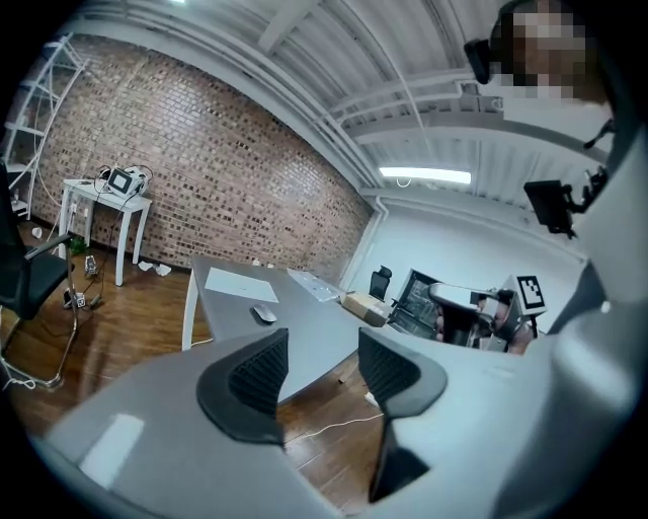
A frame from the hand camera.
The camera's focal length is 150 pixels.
### Give a pixel on any table, and its distance along the optical axis in m.
x=303, y=334, 0.52 metres

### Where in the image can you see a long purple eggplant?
I don't see the long purple eggplant anywhere in the frame.

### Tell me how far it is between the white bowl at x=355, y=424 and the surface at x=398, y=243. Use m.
I don't see a white bowl.

### depth of the surface at x=451, y=269
Use m.
Roughly 2.33 metres.

### What distance is the surface at x=349, y=199 from the camera at? Use m.
The camera is 2.96 metres from the surface at x=349, y=199.

### Any mouse in view? Write 1 for yes and 0 for no.
1

